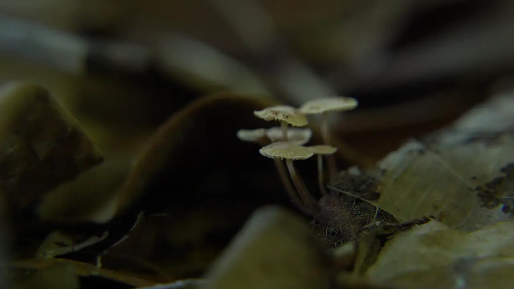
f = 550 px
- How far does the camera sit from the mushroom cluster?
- From where the picture was taken, the mushroom cluster is about 89 mm away.
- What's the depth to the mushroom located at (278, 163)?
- The mushroom located at (278, 163) is at a depth of 96 mm.
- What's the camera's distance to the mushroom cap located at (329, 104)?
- In this image, the depth of the mushroom cap located at (329, 104) is roughly 92 mm.
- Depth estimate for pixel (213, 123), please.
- The camera sees pixel (213, 123) at a depth of 98 mm.
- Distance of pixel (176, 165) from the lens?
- From where the picture was taken, pixel (176, 165) is about 99 mm away.
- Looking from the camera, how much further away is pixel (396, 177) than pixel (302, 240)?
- Along the optical axis, pixel (396, 177) is offset behind pixel (302, 240) by 32 mm.
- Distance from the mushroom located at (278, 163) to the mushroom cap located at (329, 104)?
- The vector from the mushroom cap located at (329, 104) to the mushroom located at (278, 163) has a length of 14 mm.
